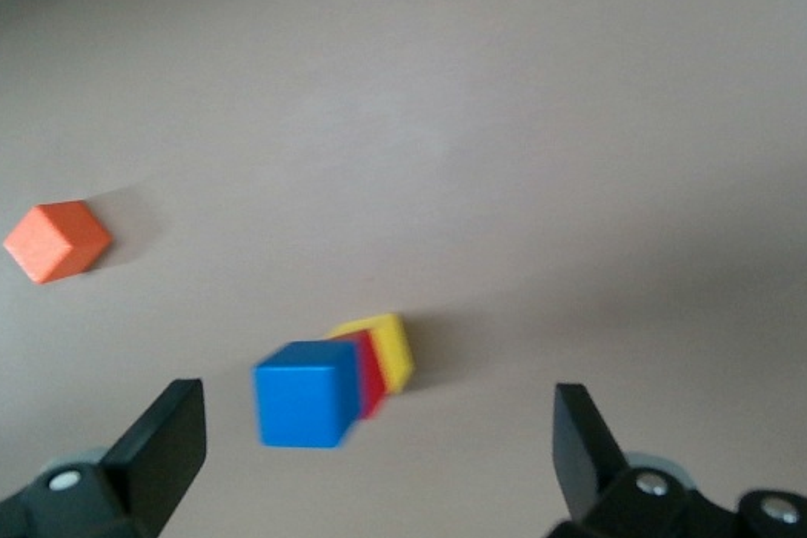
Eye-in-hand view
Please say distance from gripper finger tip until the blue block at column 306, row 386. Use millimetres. 202 mm
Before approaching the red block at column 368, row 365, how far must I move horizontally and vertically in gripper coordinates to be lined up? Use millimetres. left by 25 mm, then down by 90 mm
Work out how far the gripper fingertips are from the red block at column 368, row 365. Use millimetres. 247 mm
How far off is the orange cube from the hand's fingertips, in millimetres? 438 mm
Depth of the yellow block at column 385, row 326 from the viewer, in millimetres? 453 mm
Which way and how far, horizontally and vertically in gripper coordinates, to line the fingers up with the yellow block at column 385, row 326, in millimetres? left by 17 mm, then down by 83 mm
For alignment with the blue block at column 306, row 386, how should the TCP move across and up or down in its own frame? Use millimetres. left by 57 mm, then down by 81 mm
